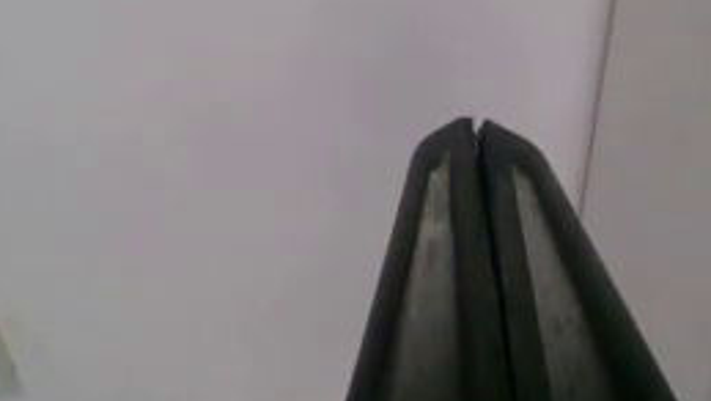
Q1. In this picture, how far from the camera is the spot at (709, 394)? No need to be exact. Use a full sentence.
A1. Relative to the camera, the spot at (709, 394) sits at a depth of 49 centimeters.

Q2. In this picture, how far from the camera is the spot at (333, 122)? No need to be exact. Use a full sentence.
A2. Relative to the camera, the spot at (333, 122) sits at a depth of 69 centimeters.

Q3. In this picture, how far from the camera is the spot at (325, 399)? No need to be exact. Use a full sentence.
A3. Relative to the camera, the spot at (325, 399) sits at a depth of 91 centimeters.

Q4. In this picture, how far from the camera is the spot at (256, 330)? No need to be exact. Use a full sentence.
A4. Relative to the camera, the spot at (256, 330) sits at a depth of 84 centimeters.

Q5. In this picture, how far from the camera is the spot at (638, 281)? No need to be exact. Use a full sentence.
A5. Relative to the camera, the spot at (638, 281) sits at a depth of 60 centimeters.

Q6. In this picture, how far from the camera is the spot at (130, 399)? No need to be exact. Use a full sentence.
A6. Relative to the camera, the spot at (130, 399) sits at a depth of 91 centimeters.

